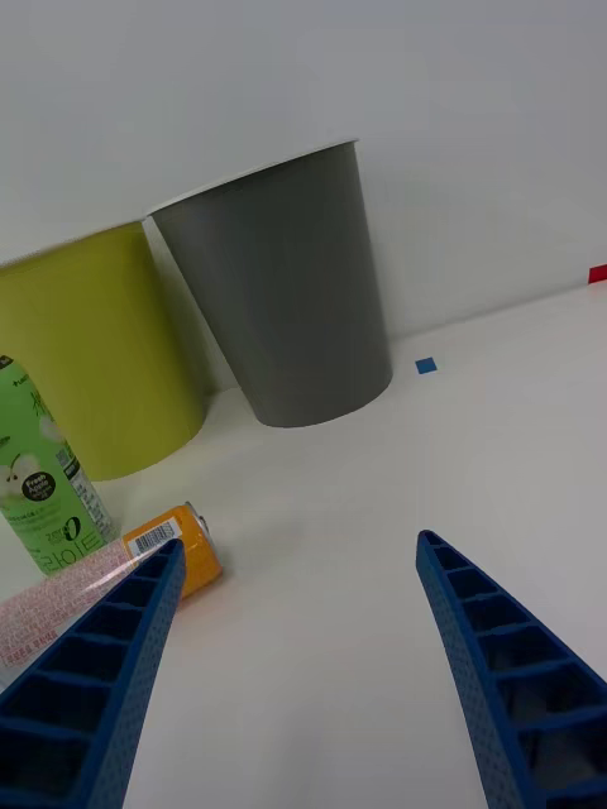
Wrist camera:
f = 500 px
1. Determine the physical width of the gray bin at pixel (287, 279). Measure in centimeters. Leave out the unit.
16.1
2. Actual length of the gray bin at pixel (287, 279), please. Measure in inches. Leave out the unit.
8.9
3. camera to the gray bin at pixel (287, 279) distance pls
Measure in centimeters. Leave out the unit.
41.6
